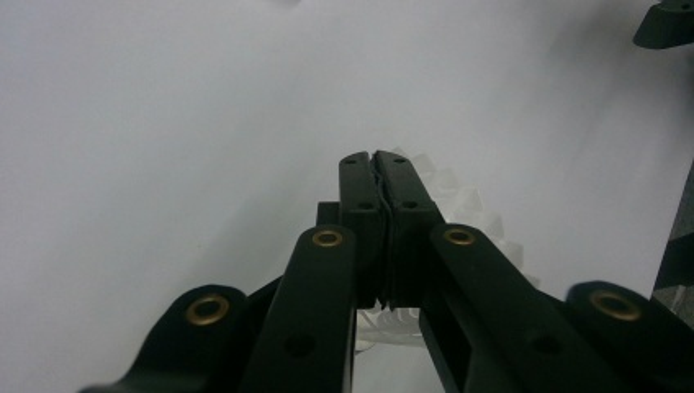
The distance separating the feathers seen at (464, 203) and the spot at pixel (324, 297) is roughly 16.0 cm.
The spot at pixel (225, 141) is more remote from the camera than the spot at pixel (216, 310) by 13.6 cm.
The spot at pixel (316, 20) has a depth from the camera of 23.1 cm.
